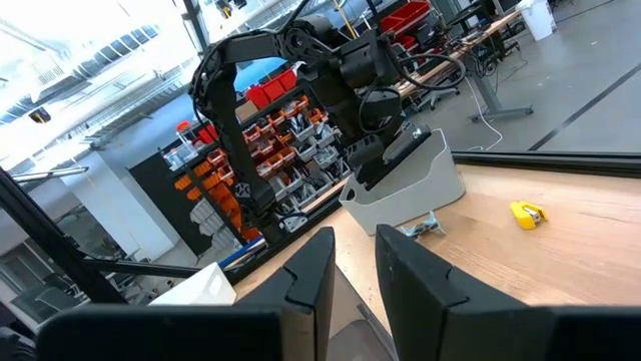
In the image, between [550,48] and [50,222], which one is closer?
[50,222]

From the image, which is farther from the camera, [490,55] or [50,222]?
[490,55]

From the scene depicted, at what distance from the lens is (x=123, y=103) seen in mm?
4078

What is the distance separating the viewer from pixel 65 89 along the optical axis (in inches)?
135.08

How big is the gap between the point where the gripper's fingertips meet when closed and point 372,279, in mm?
368

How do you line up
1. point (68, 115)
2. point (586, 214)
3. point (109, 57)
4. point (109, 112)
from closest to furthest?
point (586, 214) → point (109, 57) → point (68, 115) → point (109, 112)

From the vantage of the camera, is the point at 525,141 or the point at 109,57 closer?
the point at 525,141

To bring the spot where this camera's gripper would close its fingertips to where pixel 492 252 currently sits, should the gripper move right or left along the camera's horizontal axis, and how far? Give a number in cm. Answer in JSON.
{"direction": "right", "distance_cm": 18.0}

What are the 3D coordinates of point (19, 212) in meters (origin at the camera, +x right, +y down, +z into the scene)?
(-0.576, 0.054, 0.613)

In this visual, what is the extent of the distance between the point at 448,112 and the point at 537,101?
1.382 m

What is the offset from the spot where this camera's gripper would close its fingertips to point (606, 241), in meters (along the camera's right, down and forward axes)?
(0.246, 0.033, 0.180)

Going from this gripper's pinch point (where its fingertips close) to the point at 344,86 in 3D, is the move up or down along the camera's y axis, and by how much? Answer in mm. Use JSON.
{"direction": "up", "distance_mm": 163}

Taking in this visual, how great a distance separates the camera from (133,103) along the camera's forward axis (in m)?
4.125

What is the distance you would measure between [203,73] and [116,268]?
0.443m

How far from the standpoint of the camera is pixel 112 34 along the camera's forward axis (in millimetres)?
3279

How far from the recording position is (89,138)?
421.4 centimetres

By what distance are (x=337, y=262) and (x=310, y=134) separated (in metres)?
1.925

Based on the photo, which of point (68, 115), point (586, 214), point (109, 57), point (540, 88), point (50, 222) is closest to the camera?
point (586, 214)

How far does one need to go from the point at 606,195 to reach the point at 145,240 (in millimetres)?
5072

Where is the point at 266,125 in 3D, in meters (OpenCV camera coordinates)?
(-0.404, -0.423, 2.393)

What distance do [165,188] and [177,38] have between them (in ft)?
6.047

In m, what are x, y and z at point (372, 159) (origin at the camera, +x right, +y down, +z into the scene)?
(0.077, -0.036, 0.499)

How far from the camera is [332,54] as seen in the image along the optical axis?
0.453m

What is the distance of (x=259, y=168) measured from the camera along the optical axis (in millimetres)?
2446

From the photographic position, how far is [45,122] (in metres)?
3.606

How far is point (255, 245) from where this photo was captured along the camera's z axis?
0.825 meters

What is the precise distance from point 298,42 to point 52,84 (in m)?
3.912
